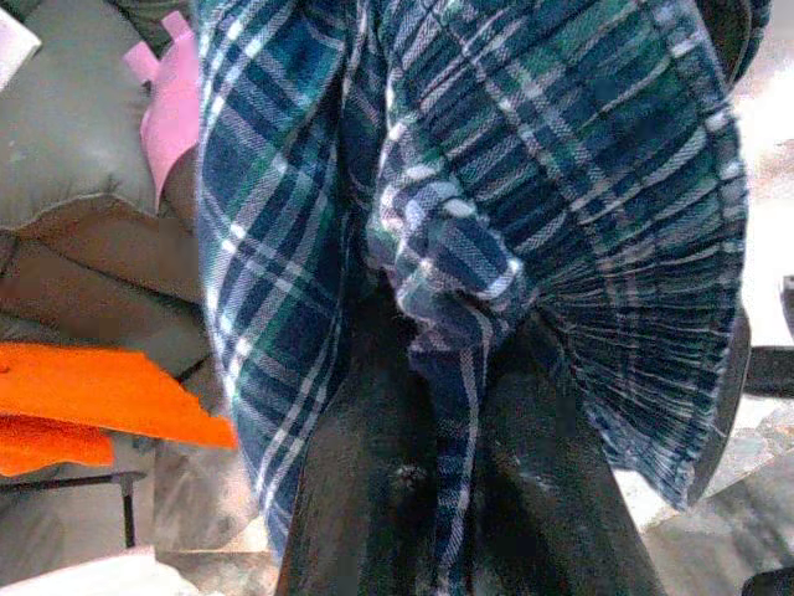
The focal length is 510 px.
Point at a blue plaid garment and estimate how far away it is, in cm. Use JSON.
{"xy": [525, 160], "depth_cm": 6.7}
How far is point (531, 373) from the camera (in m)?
0.068
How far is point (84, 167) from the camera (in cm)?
66.1
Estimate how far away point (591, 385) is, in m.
0.094
